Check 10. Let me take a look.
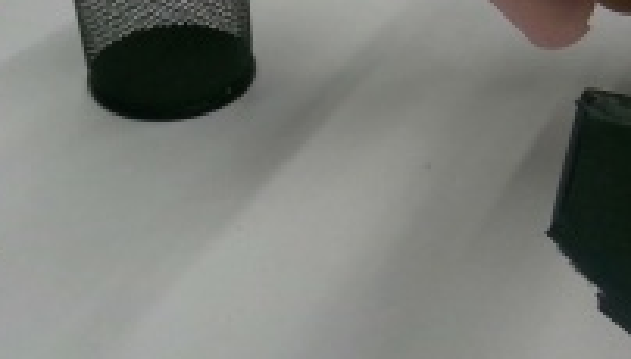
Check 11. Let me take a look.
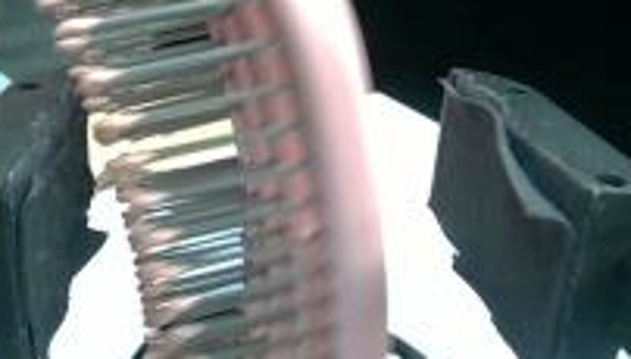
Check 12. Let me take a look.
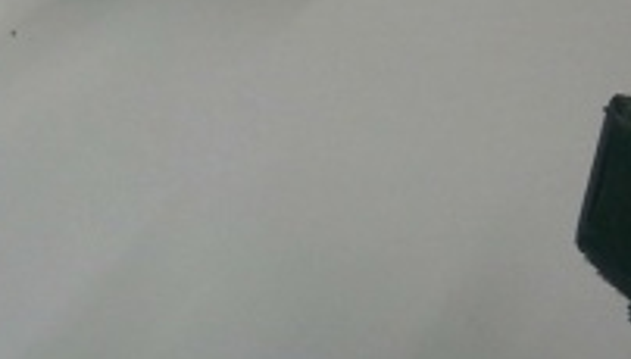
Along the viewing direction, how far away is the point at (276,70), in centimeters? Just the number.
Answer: 22.9
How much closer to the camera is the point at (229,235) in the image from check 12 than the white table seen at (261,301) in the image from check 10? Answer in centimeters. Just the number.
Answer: 4.4
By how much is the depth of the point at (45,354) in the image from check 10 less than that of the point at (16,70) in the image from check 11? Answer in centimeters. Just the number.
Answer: 158.2
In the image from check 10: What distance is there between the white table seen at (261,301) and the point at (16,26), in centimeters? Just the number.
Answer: 25.8
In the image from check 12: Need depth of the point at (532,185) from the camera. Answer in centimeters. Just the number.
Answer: 18.2
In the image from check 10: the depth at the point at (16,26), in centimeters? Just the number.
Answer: 38.0
